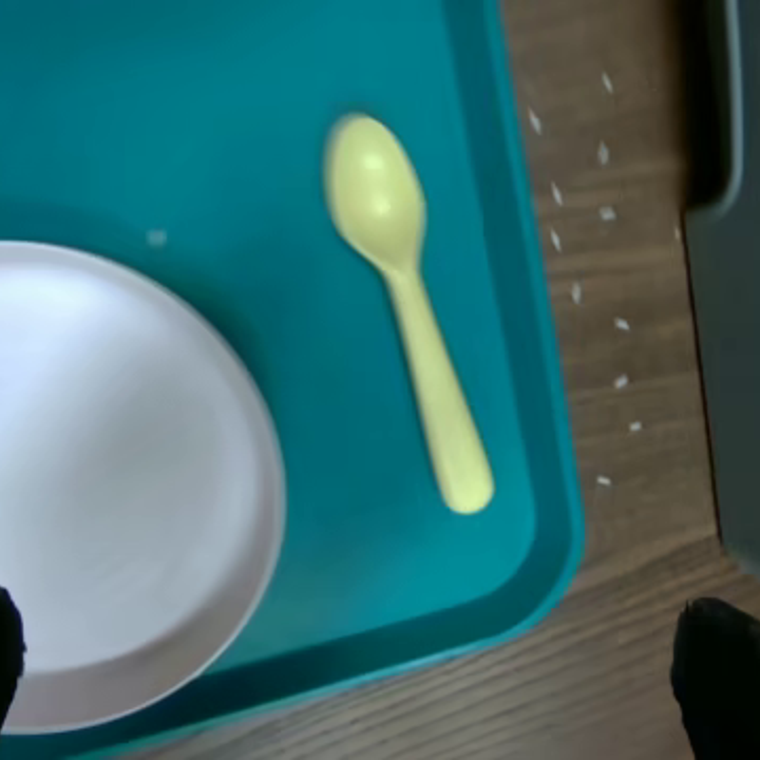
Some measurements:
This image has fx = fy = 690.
Operator: Does the end effector need a leftward or rightward shift to align with the white bowl located at x=7, y=429?
Robot: Left.
Operator: how far forward along the tool axis is the white bowl located at x=7, y=429 relative to the finger tips
Robot: 15.5 cm.
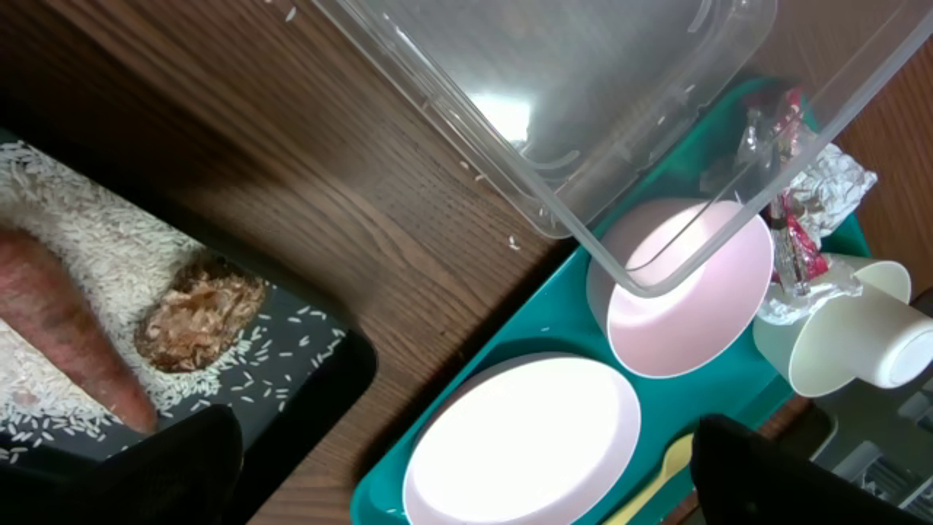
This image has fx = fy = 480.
Operator: Does the end effector need a leftward or rightward shift to align with the pink bowl located at x=668, y=333?
Robot: Right.
Operator: how far forward along the tool axis is the pink bowl located at x=668, y=333 relative to the finger tips
Robot: 20.6 cm.
